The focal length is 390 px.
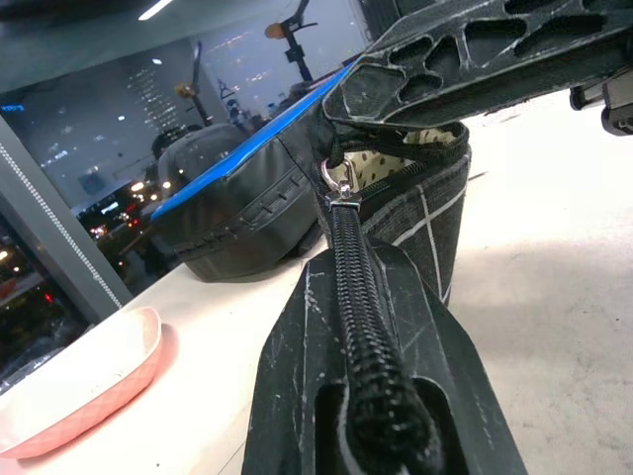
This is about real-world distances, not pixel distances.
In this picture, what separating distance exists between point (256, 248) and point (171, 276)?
0.810ft

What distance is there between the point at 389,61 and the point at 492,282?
0.632 feet

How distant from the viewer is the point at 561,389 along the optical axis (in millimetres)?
165

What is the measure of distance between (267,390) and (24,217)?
2.775 feet

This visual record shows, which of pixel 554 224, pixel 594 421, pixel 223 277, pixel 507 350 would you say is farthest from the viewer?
pixel 223 277

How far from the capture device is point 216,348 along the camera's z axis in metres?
0.333

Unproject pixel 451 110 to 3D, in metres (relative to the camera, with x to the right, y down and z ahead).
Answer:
(0.028, -0.028, 0.082)

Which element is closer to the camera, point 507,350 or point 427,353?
point 427,353

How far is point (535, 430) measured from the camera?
6.11 inches

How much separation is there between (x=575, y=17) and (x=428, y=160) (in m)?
0.055

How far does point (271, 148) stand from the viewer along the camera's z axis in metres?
0.393

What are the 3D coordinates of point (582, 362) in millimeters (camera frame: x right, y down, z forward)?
(116, 51, 171)

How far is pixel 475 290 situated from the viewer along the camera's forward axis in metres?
0.246

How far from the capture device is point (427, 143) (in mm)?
119

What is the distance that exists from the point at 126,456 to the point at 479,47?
0.299 metres

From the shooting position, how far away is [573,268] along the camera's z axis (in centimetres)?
22.4

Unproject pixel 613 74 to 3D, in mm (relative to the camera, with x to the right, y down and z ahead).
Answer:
(55, -32, 72)

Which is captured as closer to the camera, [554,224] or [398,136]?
[398,136]

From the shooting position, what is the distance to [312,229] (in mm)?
422

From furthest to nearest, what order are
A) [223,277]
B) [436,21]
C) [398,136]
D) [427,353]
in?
[223,277]
[398,136]
[436,21]
[427,353]

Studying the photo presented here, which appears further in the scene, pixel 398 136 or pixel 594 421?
pixel 594 421

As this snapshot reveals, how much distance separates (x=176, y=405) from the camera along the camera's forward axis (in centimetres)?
28.5

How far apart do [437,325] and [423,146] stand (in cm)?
6.9
